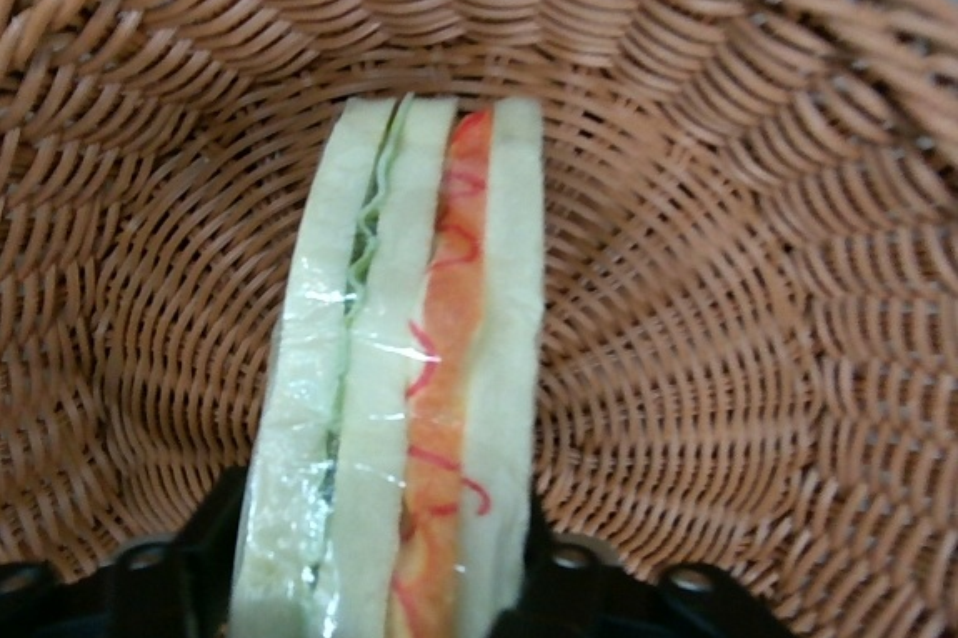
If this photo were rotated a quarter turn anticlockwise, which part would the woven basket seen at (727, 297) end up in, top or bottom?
top

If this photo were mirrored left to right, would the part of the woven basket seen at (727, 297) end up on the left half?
yes

